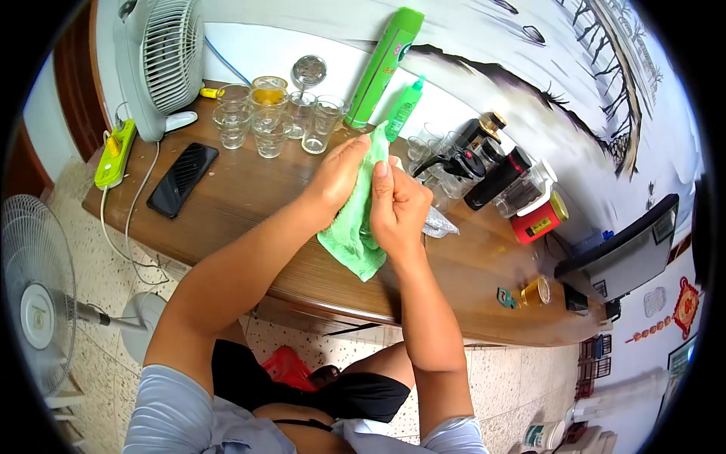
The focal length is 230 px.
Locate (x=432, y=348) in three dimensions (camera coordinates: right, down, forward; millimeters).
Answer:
(112, 172, 303)

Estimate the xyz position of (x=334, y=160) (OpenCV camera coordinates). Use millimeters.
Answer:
(-26, -87, 272)

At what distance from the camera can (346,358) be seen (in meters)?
1.04

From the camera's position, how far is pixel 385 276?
0.39m

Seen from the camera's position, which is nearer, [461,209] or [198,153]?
[198,153]

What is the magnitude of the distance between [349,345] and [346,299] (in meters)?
0.86

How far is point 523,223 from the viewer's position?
0.59 meters

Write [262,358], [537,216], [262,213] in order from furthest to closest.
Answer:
1. [262,358]
2. [537,216]
3. [262,213]

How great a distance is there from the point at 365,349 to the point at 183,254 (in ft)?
3.44

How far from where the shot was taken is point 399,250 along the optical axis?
292 mm

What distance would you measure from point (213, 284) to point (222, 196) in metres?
0.17

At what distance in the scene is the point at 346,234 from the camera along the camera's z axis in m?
0.30

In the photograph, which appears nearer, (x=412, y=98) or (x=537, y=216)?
(x=412, y=98)

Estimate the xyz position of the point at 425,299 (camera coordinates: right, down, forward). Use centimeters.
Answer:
(9.5, 9.4, 30.4)

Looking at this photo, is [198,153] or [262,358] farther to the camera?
[262,358]

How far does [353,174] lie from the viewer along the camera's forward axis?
0.28 metres

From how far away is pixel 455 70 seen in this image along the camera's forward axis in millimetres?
414

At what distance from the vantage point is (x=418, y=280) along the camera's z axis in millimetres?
304

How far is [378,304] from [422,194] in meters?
0.20

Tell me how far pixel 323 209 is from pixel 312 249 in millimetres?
113

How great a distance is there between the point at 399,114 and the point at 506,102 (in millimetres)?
302

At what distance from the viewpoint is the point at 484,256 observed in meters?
0.54

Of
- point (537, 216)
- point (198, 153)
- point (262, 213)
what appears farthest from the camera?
point (537, 216)
